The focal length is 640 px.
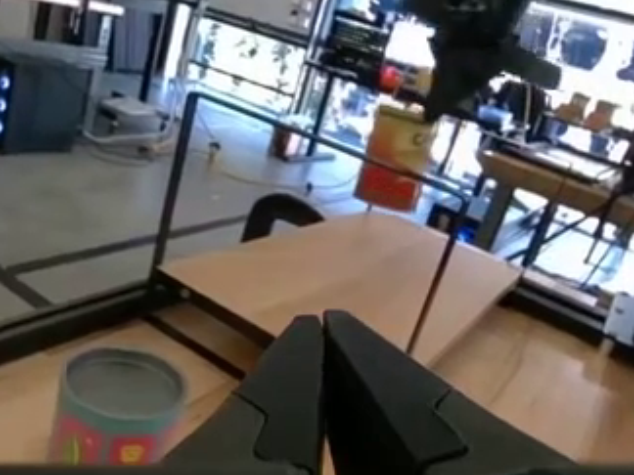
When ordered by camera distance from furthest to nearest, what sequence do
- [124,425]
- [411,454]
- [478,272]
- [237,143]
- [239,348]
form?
[237,143], [478,272], [239,348], [124,425], [411,454]

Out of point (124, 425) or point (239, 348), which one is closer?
point (124, 425)

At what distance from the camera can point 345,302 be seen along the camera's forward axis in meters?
0.520

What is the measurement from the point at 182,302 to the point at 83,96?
135.61 inches

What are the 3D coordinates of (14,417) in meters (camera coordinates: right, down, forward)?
(-0.171, 0.102, 0.344)

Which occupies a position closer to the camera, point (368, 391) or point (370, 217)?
point (368, 391)

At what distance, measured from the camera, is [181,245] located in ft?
9.419

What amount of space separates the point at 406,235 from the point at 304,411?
0.691m

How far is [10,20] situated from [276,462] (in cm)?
412.4

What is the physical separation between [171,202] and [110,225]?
2.511m

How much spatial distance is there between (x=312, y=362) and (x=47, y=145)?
380.1cm

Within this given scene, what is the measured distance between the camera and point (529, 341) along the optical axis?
2.239 feet

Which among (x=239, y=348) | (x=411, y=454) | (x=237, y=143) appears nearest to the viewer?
(x=411, y=454)

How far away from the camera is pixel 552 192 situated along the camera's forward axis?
197.6 centimetres

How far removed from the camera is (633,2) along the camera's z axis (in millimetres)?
3866

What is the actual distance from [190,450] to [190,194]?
11.757 ft

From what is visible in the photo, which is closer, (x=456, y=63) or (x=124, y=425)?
(x=124, y=425)

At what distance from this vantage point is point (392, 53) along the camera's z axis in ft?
14.205

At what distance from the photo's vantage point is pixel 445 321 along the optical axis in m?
0.550

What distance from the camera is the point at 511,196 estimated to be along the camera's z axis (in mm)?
2104

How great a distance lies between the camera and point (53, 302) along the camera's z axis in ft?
6.845

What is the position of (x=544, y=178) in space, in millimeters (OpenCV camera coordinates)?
(683, -178, 1977)

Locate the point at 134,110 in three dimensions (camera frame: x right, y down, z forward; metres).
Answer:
(-1.240, -0.859, 4.182)
